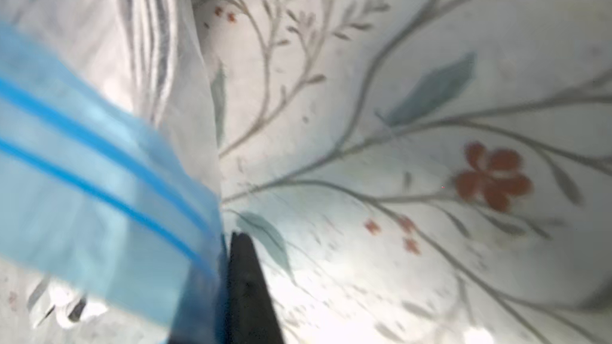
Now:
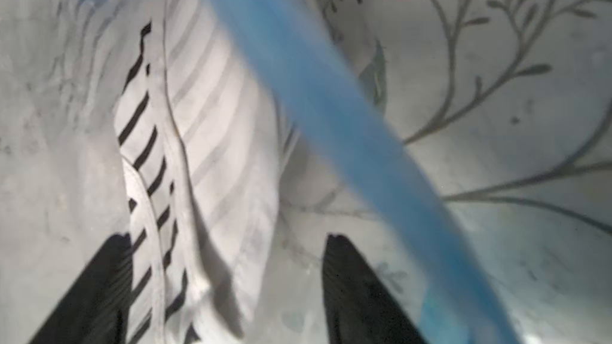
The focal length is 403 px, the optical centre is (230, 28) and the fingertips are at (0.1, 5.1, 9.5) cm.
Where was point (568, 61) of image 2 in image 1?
[335, 72]
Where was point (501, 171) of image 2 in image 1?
[298, 160]
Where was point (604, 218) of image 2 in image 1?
[356, 189]
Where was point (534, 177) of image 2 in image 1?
[317, 162]
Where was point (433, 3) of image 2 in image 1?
[255, 28]
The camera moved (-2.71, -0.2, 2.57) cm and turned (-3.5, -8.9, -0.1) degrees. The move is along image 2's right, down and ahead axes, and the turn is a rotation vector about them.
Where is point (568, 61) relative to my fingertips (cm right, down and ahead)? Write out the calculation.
Same point in image 1: (335, 72)
Lens distortion: small
With the camera's turn undone = (335, 72) rotated by (3.5, 8.9, 0.1) degrees = (404, 49)
Disparity in x = 404 − 568 = -164 px
Pixels from centre = 404 − 230 = 174 px
Depth = (focal length × move right − pixels from centre × move ahead) ÷ disparity = (403 × (-2.71) − 174 × 2.57) ÷ (-164) = (-1092.13 − 447.18) ÷ (-164) = -1539.31 ÷ (-164) = 9.4 cm
Right of the camera = (x − centre x) × depth ÷ focal length = (568 − 230) × 9.4 ÷ 403 = 7.9 cm
Down from the camera = (y − centre y) × depth ÷ focal length = (61 − 28) × 9.4 ÷ 403 = 0.8 cm
Offset = (right, down, depth) − fingertips = (7.9, 0.8, 9.4) − (0.1, 5.1, 9.5) = (7.8, -4.3, -0.1) cm
Would the fingertips close on that exact spot? no
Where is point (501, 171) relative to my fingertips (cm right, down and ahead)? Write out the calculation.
Same point in image 1: (298, 160)
Lens distortion: small
With the camera's turn undone = (298, 160) rotated by (3.5, 8.9, 0.1) degrees = (363, 138)
Disparity in x = 363 − 501 = -138 px
Pixels from centre = 363 − 230 = 133 px
Depth = (focal length × move right − pixels from centre × move ahead) ÷ disparity = (403 × (-2.71) − 133 × 2.57) ÷ (-138) = (-1092.13 − 341.81) ÷ (-138) = -1433.94 ÷ (-138) = 10.4 cm
Right of the camera ≈ 7.0 cm
Down from the camera ≈ 3.5 cm
Offset = (right, down, depth) − fingertips = (7.0, 3.5, 10.4) − (0.1, 5.1, 9.5) = (6.9, -1.6, 0.9) cm
Would the fingertips close on that exact spot? no
